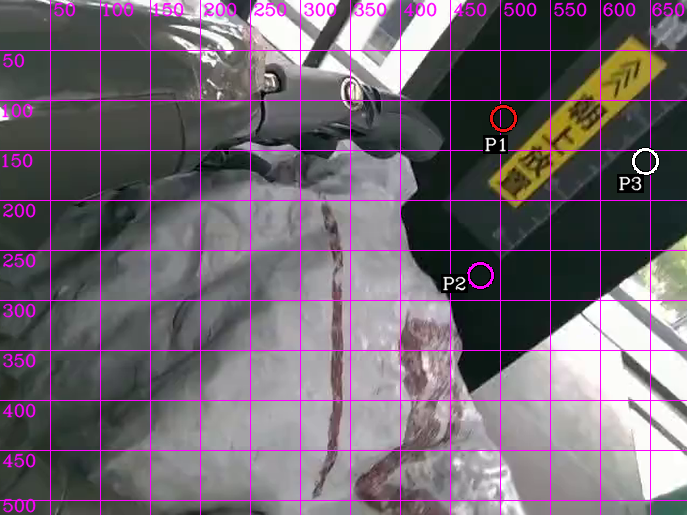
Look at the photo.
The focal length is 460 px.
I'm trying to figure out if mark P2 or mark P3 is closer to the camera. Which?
mark P3

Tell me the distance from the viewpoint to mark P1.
24.6 cm

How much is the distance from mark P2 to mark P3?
10.0 cm

